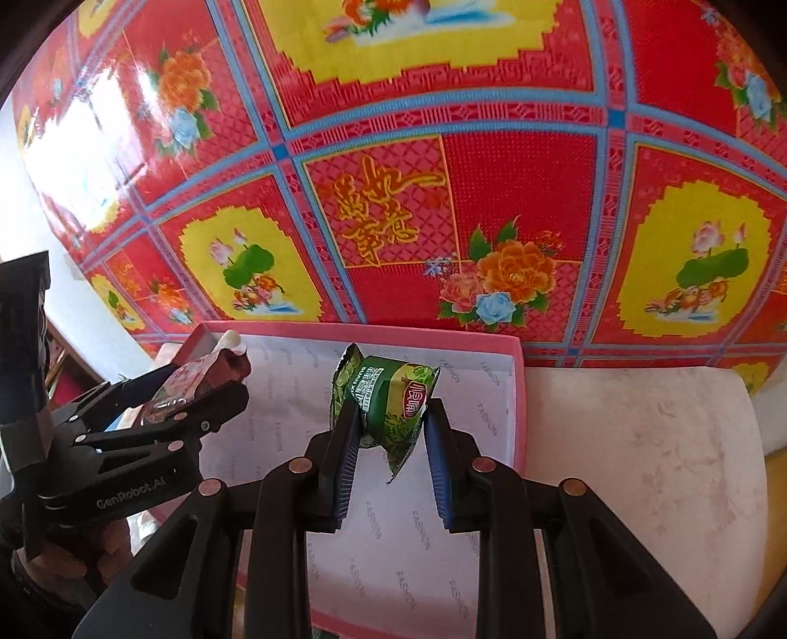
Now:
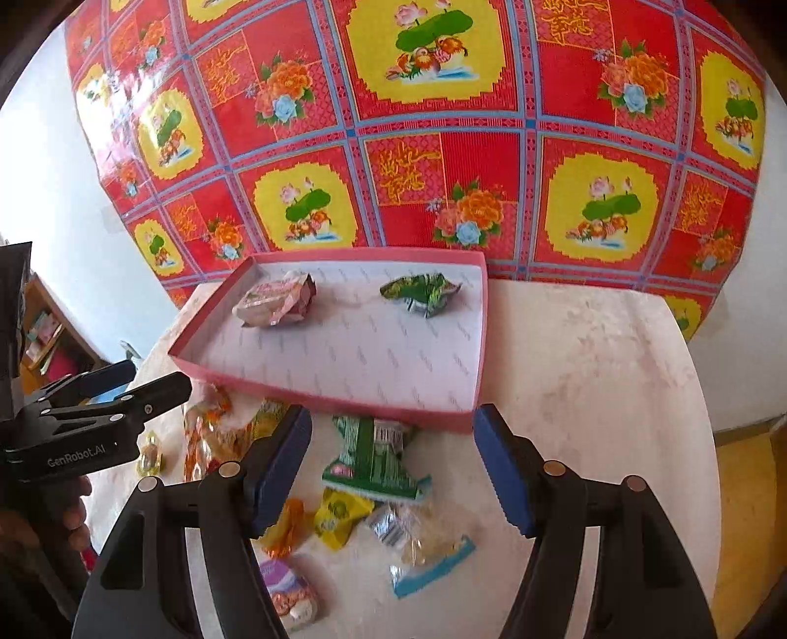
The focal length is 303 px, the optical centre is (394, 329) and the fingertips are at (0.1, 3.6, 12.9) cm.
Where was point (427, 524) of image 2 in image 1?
out of view
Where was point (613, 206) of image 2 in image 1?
[717, 266]
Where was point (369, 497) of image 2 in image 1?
out of view
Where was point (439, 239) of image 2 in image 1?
[449, 316]
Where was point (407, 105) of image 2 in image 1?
[371, 87]
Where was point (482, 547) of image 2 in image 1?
out of view
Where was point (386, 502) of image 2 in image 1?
out of view
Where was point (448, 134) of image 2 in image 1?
[458, 136]
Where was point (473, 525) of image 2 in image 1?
out of view
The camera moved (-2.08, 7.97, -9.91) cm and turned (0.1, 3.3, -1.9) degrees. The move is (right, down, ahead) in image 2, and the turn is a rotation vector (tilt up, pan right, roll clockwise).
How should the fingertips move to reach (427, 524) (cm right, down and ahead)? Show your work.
Same point in image 1: out of view, so can't triangulate
Depth by eye ≈ 13.2 cm
Right of the camera ≈ 1.7 cm
Down from the camera ≈ 10.1 cm
Offset = (right, down, depth) − fingertips = (1.7, 10.1, 13.2) − (0.1, 3.6, 12.9) = (1.6, 6.5, 0.3) cm
Between the fingers? no
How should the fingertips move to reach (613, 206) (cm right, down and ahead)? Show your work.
Same point in image 1: (717, 266)
Lens distortion: too large to triangulate
Depth by eye ≈ 19.8 cm
Right of the camera ≈ 19.2 cm
Down from the camera ≈ -10.8 cm
Offset = (right, down, depth) − fingertips = (19.2, -10.8, 19.8) − (0.1, 3.6, 12.9) = (19.1, -14.4, 6.9) cm
Between the fingers? no
